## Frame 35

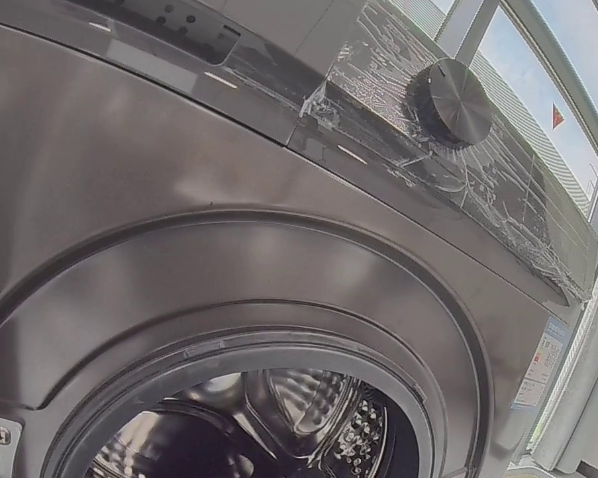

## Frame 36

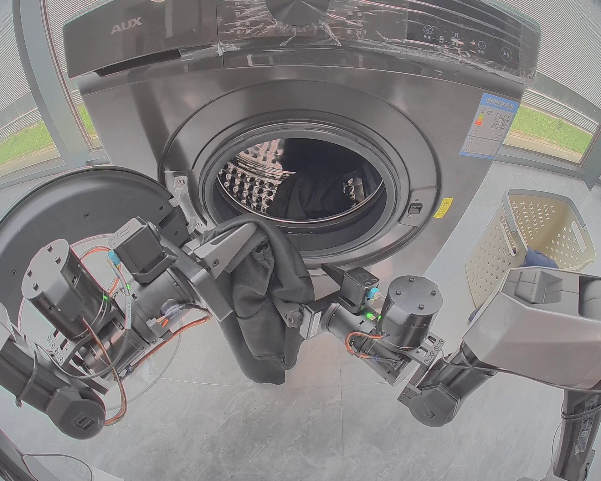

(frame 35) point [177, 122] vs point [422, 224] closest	point [177, 122]
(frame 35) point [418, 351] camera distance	24.2 centimetres
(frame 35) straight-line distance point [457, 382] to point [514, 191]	17.3 centimetres
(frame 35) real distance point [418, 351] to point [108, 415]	21.1 centimetres
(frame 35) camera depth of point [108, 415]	16.8 centimetres
